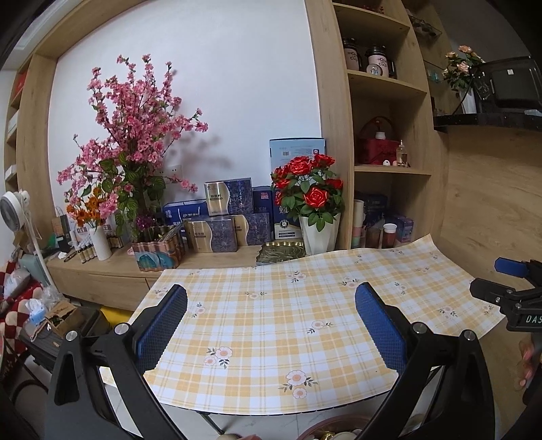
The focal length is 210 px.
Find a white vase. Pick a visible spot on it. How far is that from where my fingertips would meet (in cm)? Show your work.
Where the fingertips would meet: at (269, 279), depth ≈ 13.1 cm
White vase: at (317, 242), depth ≈ 82.0 cm
Ahead = object depth − fingertip depth = 82.0 − 13.1 = 68.9 cm
Right of the fingertips ≈ 19.1 cm
Down from the fingertips ≈ 3.4 cm
Total distance = √(ahead² + right² + down²) = √(68.9² + 19.1² + 3.4²) = 71.6 cm
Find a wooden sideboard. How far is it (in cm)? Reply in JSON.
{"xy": [113, 281], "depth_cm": 82.6}
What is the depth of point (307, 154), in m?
0.96
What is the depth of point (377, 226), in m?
1.06
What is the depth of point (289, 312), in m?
0.53
